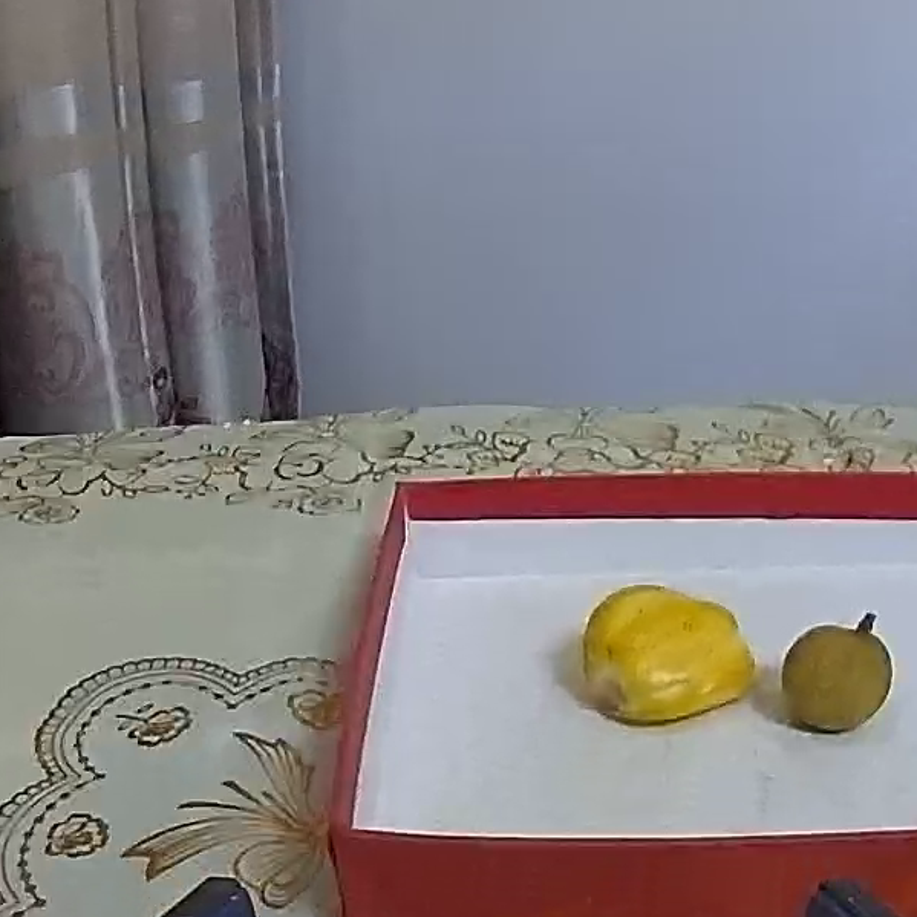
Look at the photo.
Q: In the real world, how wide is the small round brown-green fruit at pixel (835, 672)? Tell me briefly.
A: About 30 millimetres across.
